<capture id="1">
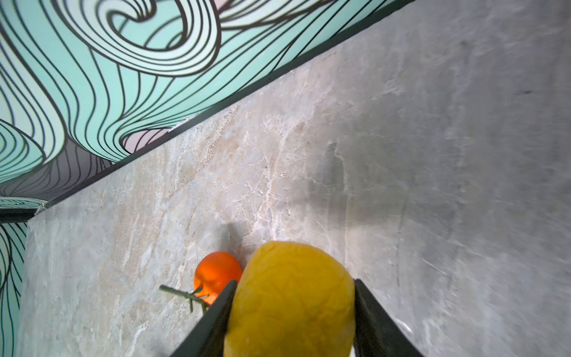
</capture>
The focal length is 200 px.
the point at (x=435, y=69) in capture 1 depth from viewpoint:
0.13 m
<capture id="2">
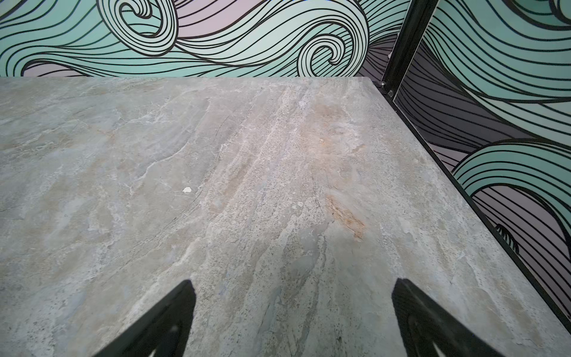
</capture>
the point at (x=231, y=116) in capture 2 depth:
0.30 m
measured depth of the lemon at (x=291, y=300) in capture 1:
0.06 m
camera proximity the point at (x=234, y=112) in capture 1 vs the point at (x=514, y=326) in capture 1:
the point at (x=514, y=326) in capture 1
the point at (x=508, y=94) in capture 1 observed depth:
0.11 m
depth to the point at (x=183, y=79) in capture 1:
0.22 m
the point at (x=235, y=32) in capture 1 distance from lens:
0.18 m
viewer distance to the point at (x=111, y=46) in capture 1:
0.18 m
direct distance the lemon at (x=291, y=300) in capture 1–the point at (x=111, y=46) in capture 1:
0.24 m
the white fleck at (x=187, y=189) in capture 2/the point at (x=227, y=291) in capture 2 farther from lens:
the white fleck at (x=187, y=189) in capture 2
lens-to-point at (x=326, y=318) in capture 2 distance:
0.15 m
